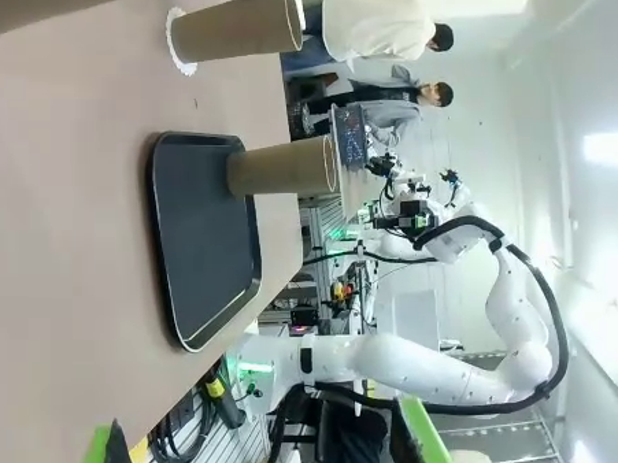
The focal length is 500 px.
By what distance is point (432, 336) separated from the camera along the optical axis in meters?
2.467

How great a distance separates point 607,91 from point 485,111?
73.52 inches

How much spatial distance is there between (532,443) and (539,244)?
1809 millimetres

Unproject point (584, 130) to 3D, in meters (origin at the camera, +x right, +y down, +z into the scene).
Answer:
(2.010, -0.726, 3.181)

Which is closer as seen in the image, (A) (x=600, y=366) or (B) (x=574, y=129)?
(A) (x=600, y=366)

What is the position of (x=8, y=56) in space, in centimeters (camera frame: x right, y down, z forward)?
(-22.2, -13.3, 30.8)

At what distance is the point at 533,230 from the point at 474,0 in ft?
7.185

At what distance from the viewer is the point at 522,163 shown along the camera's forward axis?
444.6cm

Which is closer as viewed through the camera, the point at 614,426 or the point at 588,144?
the point at 614,426

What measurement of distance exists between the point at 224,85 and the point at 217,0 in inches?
5.97

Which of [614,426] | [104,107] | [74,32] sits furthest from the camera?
[614,426]

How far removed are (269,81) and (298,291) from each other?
5.873ft

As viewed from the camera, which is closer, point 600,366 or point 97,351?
point 97,351

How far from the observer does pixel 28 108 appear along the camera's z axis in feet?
1.087

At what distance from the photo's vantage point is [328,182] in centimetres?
71.9

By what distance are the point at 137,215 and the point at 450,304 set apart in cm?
469.6

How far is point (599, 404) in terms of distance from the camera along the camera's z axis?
9.972 feet

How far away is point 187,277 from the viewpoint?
0.579m

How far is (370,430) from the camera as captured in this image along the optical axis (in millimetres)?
3080

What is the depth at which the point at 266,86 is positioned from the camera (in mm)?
1017

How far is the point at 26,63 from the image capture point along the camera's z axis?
0.328 metres

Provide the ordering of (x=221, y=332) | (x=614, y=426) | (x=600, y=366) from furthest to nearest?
(x=600, y=366)
(x=614, y=426)
(x=221, y=332)

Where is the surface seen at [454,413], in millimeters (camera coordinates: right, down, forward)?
(313, 381, 976)
